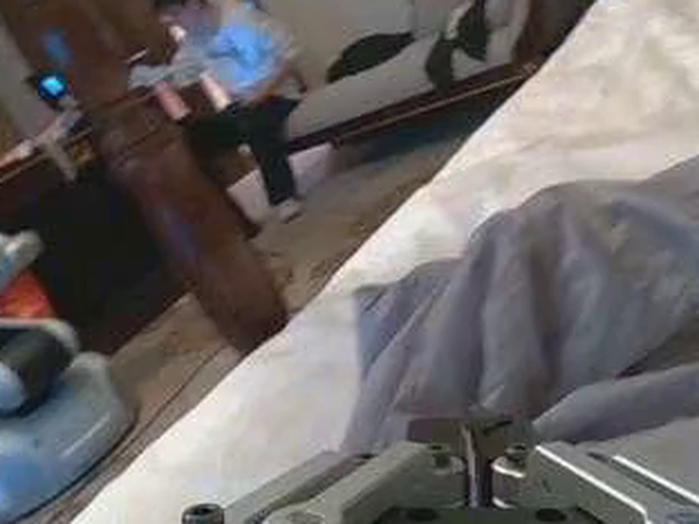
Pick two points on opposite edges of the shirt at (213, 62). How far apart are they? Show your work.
Physical size ≈ 39.2 cm
Opposite edges: (186, 32), (246, 99)
Apparent size = √((246 − 186)² + (99 − 32)²) = 90 px
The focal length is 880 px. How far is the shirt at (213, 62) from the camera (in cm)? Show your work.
Distance = focal length × physical size / apparent size = 880 × 39.2 / 90 = 383.3 cm
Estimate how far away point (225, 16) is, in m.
3.950
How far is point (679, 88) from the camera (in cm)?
95.0
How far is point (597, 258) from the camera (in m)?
0.497
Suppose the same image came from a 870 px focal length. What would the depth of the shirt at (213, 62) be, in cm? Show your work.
Distance = focal length × physical size / apparent size = 870 × 39.2 / 90 = 378.9 cm
